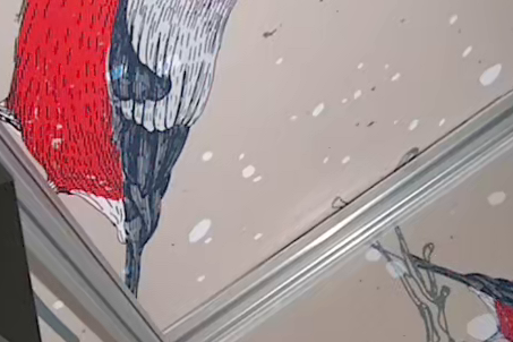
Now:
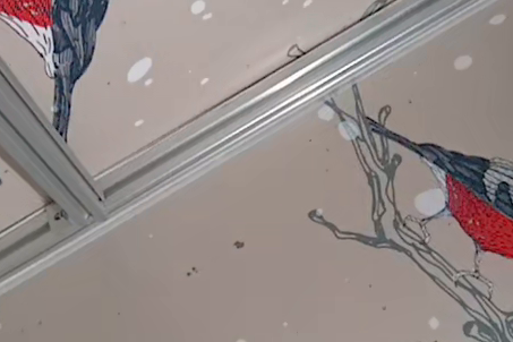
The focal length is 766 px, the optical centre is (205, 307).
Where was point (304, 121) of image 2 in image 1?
[353, 264]
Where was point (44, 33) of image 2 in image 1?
[117, 205]
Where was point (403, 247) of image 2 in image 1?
out of view
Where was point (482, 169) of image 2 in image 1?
out of view
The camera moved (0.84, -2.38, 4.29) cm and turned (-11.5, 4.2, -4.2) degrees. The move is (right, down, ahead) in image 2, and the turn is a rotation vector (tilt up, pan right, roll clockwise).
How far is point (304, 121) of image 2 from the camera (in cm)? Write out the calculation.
Same point in image 1: (353, 264)
Lens distortion: small, but non-square pixels can throw off triangulation
Depth by eye: about 78.3 cm
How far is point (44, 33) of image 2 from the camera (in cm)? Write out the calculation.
Same point in image 1: (117, 205)
Lens distortion: small, but non-square pixels can throw off triangulation
Depth by eye: about 55.7 cm
